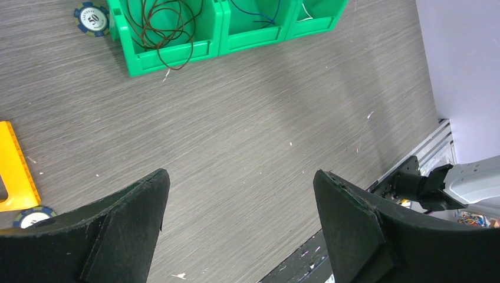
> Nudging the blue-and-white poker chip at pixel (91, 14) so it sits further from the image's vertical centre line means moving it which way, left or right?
left
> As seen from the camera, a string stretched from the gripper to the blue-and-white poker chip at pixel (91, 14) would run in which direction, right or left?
left
